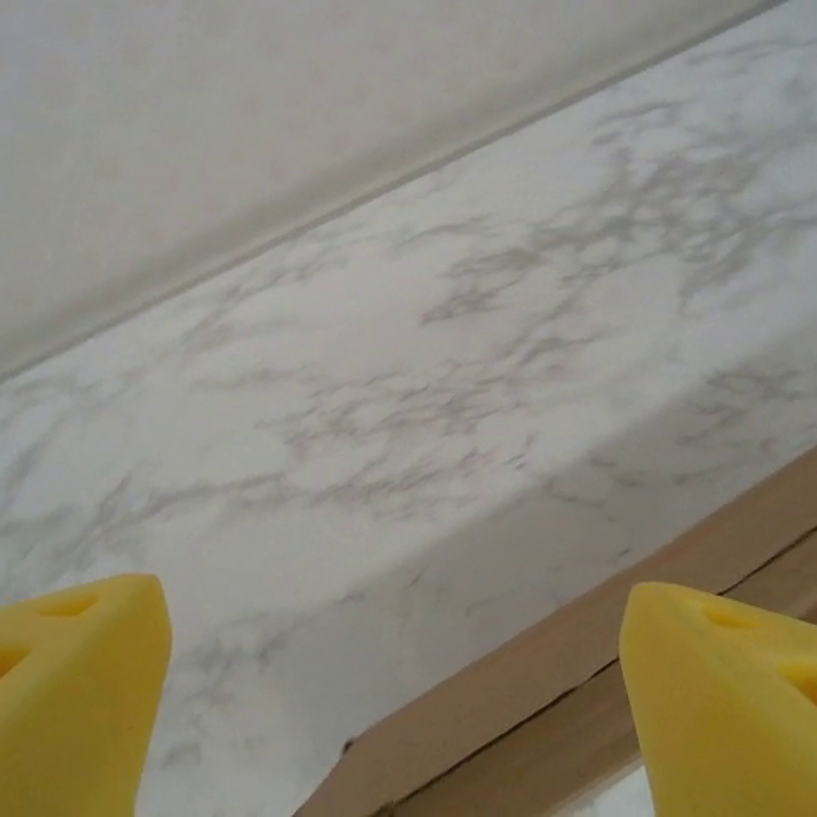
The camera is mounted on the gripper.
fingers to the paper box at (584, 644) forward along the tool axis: 8.0 cm
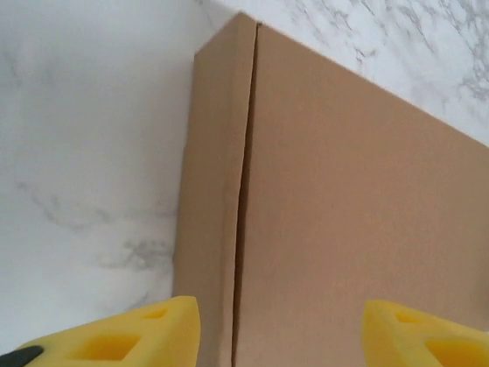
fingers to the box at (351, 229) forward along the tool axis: 8.5 cm
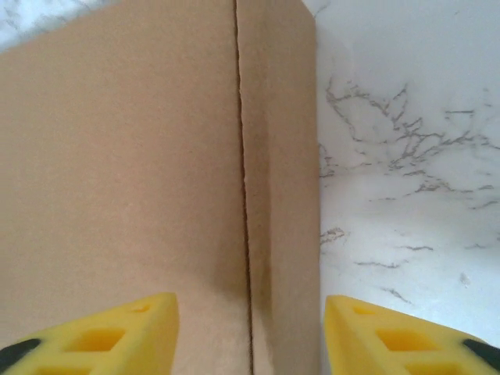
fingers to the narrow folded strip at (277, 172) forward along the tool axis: 1.9 cm
